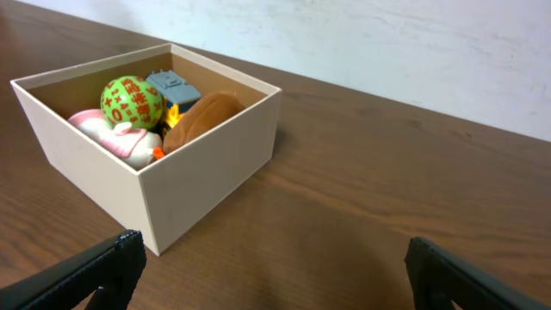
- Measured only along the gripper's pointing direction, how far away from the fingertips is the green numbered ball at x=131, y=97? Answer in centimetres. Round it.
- roughly 22 cm
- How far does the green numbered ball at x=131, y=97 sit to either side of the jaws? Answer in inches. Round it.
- left 6 in
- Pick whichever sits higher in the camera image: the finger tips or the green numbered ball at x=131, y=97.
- the green numbered ball at x=131, y=97
